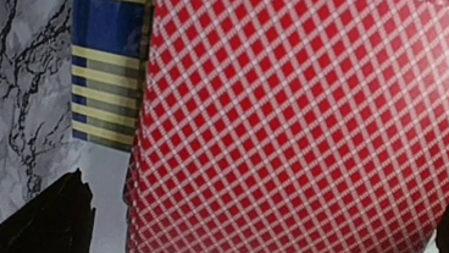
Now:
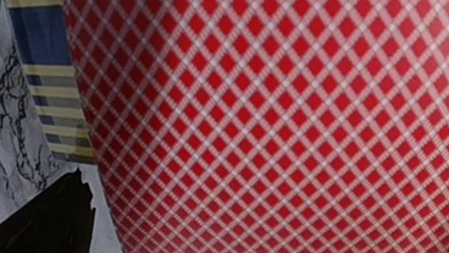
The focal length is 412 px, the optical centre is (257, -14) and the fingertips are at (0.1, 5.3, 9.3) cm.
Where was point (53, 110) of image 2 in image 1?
[89, 92]
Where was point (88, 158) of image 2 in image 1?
[110, 141]
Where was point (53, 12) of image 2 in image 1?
[120, 7]
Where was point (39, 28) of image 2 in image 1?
[100, 16]
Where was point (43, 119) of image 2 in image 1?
[75, 98]
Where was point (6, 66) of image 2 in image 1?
[33, 42]
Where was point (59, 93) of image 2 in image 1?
[101, 77]
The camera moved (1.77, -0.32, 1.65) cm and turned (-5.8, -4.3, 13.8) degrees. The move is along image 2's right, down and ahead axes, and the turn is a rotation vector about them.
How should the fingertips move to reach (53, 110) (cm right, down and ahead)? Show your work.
Match in image 1: (89, 92)
Lens distortion: too large to triangulate
Estimated depth ≈ 8.1 cm
Right of the camera ≈ -4.5 cm
Down from the camera ≈ 2.7 cm
Offset = (right, down, depth) - fingertips = (-4.5, 2.7, 8.1) - (0.1, 5.3, 9.3) = (-4.6, -2.6, -1.2) cm
Would the fingertips close on that exact spot? no
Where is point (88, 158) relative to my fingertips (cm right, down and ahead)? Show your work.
Match in image 1: (110, 141)
Lens distortion: too large to triangulate
Estimated depth ≈ 8.2 cm
Right of the camera ≈ -3.8 cm
Down from the camera ≈ 3.9 cm
Offset = (right, down, depth) - fingertips = (-3.8, 3.9, 8.2) - (0.1, 5.3, 9.3) = (-3.9, -1.4, -1.1) cm
Would the fingertips close on that exact spot? no
